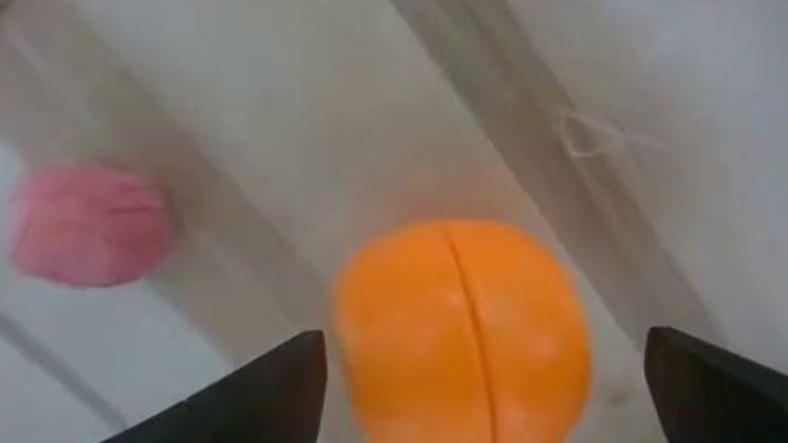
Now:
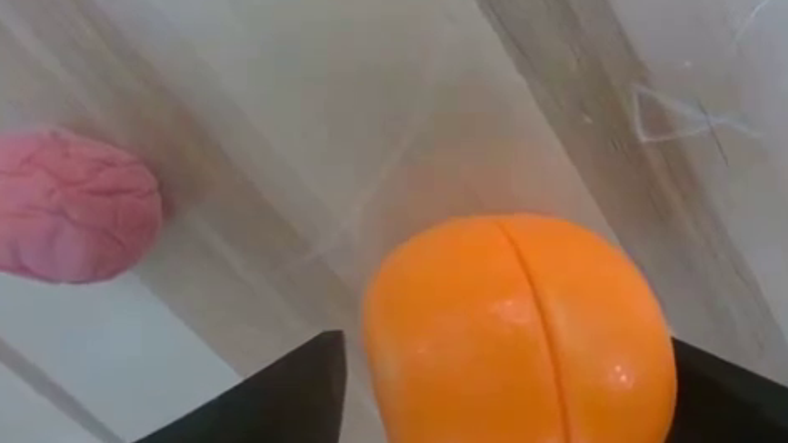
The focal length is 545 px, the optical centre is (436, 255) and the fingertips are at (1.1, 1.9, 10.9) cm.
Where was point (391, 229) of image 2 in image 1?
[361, 236]
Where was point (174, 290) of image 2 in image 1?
[179, 291]
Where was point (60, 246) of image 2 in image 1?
[90, 256]
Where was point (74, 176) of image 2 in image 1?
[100, 199]
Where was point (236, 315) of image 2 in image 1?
[230, 312]
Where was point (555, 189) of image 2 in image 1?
[502, 198]
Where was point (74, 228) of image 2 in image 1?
[101, 241]
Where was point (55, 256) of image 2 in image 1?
[86, 265]
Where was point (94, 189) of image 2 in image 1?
[116, 209]
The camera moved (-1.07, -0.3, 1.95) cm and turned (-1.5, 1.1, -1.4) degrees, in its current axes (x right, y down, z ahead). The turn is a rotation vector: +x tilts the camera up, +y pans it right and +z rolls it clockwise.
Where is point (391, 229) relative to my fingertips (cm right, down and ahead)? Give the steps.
In image 1: (361, 236)
Lens distortion: small
Corrected for the turn = (361, 236) rotated by (1.5, -1.1, 1.4) degrees = (351, 220)
Disparity in x = 351 - 391 = -40 px
Pixels from centre = 351 - 436 = -85 px
Depth = (focal length * move right - pixels from centre * move ahead) / disparity = (545 * (-1.07) - (-85) * 1.95) / (-40) = (-583.15 - (-165.75)) / (-40) = -417.4 / (-40) = 10.4 cm
Right of the camera = (x - centre x) * depth / focal length = (391 - 436) * 10.4 / 545 = -0.9 cm
Down from the camera = (y - centre y) * depth / focal length = (229 - 255) * 10.4 / 545 = -0.5 cm
From the fingertips = (right, down, depth) - fingertips = (-0.9, -0.5, 10.4) - (1.1, 1.9, 10.9) = (-2.0, -2.4, -0.5) cm
If I closed now, would that point be between the fingertips? no
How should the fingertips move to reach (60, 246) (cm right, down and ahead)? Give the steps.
In image 1: (90, 256)
Lens distortion: small, but the parallax is too slight for a reliable depth
Depth by eye ≈ 9.0 cm
Right of the camera = (x - centre x) * depth / focal length = (60 - 436) * 9.0 / 545 = -6.2 cm
Down from the camera = (y - centre y) * depth / focal length = (246 - 255) * 9.0 / 545 = -0.1 cm
From the fingertips = (right, down, depth) - fingertips = (-6.2, -0.1, 9.0) - (1.1, 1.9, 10.9) = (-7.3, -2.0, -1.9) cm
If I closed now, would that point be between the fingertips? no
